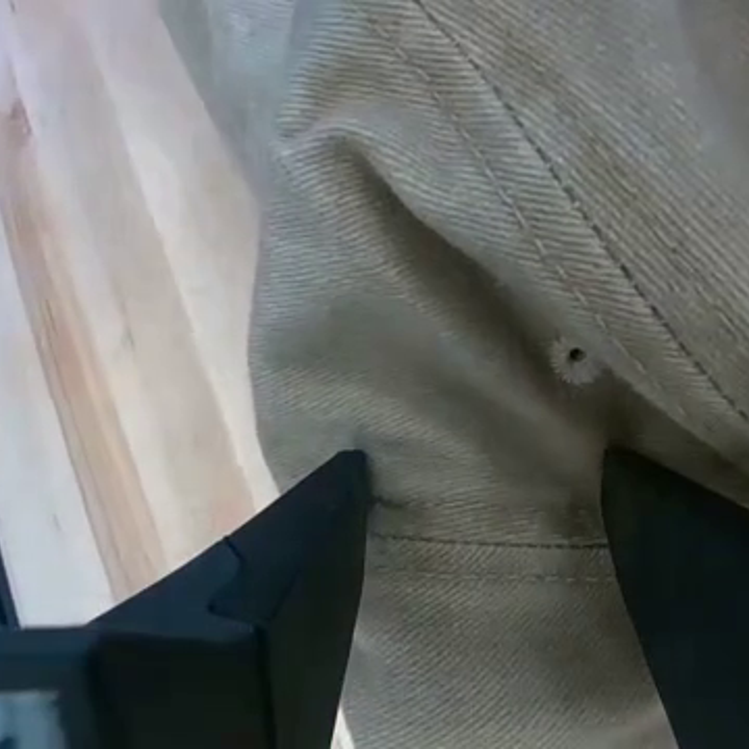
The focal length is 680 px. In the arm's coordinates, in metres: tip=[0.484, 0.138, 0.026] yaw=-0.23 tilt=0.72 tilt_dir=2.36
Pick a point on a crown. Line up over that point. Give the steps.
Crown: pixel (521, 419)
Where the gripper would land: (501, 491)
Offset right in the image ≈ 0.003 m
Offset up in the image ≈ 0.012 m
Image right, in the arm's axes = (cos(yaw), sin(yaw)) = (cos(-0.23), sin(-0.23)) = (0.974, -0.228)
Image up, in the arm's axes = (-sin(yaw), cos(yaw)) = (0.228, 0.974)
Move = offset right · image right + offset up · image up = 0.003 · (0.974, -0.228) + 0.012 · (0.228, 0.974) = (0.006, 0.011) m
New position = tip + move = (0.484, 0.138) + (0.006, 0.011) = (0.490, 0.149) m
Distance to move = √(0.006² + 0.011²) = 0.013 m
Already lined up (within 0.02 m)? 0.013 < 0.02, so yes
